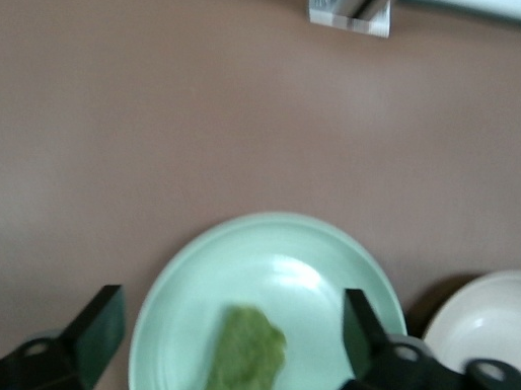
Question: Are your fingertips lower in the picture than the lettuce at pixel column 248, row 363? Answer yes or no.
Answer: No.

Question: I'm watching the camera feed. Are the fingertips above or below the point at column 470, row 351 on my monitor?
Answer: Above.

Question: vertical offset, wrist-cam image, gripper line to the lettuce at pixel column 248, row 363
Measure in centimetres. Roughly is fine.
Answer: Down 8cm.

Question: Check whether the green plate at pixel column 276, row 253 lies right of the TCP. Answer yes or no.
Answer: Yes.

